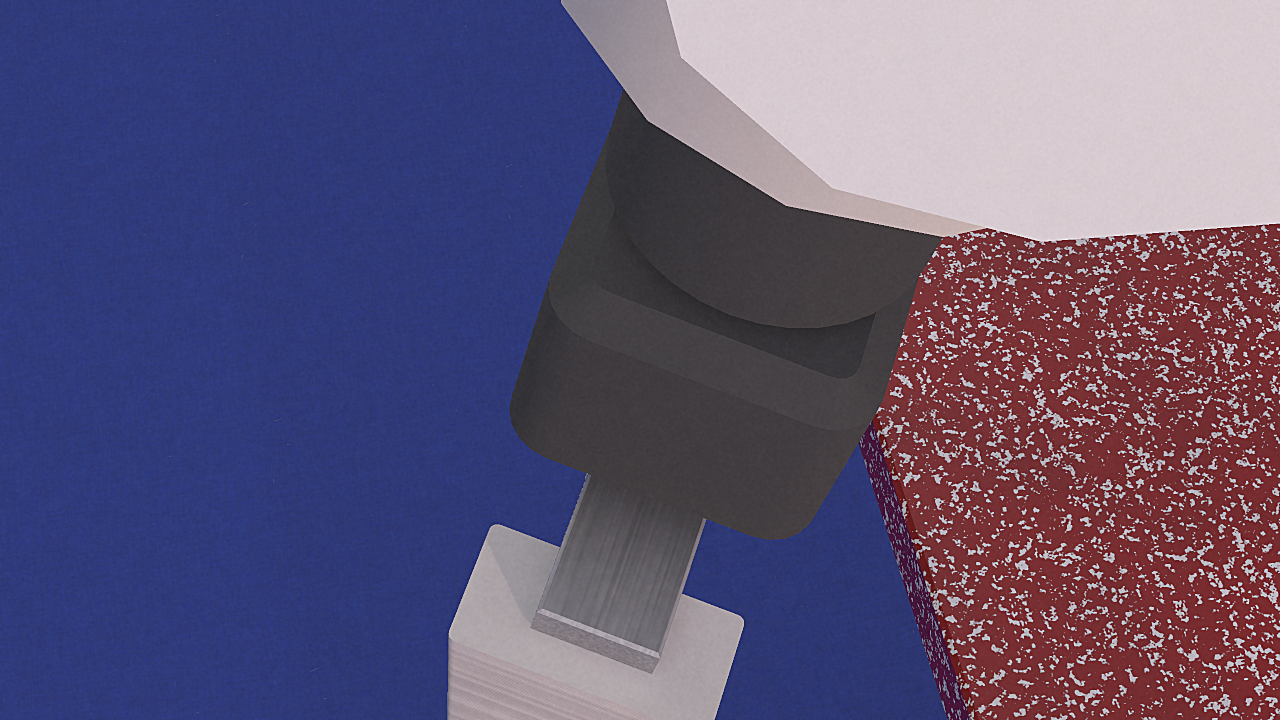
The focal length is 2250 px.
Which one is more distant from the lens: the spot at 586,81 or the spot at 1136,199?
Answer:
The spot at 586,81 lies farther out.
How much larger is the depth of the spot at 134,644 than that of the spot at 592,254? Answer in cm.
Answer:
127.2 cm, approximately.
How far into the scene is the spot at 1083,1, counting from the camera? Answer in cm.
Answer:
Close to 16.8 cm.
